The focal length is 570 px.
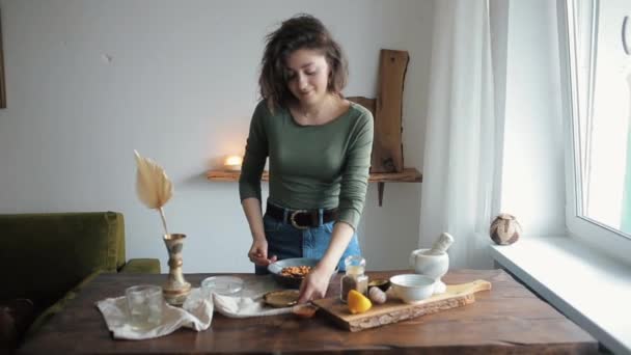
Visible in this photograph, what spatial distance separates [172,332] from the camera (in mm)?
1366

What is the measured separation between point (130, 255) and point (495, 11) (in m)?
2.20

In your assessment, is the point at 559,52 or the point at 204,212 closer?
the point at 559,52

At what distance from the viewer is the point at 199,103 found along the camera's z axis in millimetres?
2990

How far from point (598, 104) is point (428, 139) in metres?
0.71

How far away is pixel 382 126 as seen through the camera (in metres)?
2.98

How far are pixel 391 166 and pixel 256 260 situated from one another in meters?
1.37

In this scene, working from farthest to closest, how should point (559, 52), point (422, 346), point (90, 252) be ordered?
point (90, 252), point (559, 52), point (422, 346)

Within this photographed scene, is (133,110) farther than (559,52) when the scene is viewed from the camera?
Yes

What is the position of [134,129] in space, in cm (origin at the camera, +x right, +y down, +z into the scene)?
(-95, -25, 299)

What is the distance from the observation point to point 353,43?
2.99m

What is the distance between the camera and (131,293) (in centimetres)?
141

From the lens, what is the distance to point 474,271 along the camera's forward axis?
185cm

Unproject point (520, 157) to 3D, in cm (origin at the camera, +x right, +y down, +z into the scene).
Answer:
(85, -8, 238)

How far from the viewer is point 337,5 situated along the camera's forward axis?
9.73 feet

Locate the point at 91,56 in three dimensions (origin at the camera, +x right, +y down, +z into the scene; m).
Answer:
(-1.15, -0.62, 2.93)

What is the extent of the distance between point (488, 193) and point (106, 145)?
1926 mm

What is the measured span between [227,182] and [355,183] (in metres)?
1.41

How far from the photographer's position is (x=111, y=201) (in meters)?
3.04

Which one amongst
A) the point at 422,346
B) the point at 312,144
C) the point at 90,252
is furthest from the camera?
the point at 90,252

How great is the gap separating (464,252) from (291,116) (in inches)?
41.1

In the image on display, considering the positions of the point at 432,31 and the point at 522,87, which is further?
the point at 432,31

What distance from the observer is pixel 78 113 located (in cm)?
297
